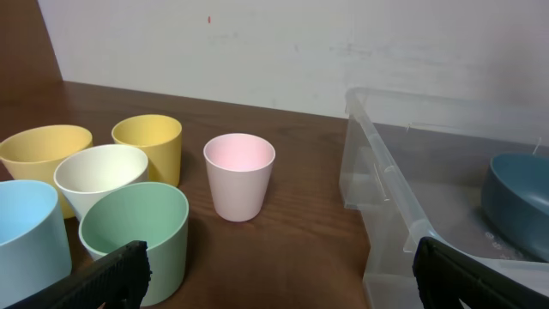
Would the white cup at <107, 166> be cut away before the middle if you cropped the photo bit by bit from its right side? No.
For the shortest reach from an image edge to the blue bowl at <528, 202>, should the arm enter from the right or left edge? Right.
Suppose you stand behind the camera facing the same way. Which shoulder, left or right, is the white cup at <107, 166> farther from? Right.
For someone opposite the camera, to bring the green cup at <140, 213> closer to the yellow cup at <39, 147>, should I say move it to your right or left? Right.
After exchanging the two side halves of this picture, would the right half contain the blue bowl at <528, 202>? No.
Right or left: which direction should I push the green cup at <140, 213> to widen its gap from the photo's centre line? Left.
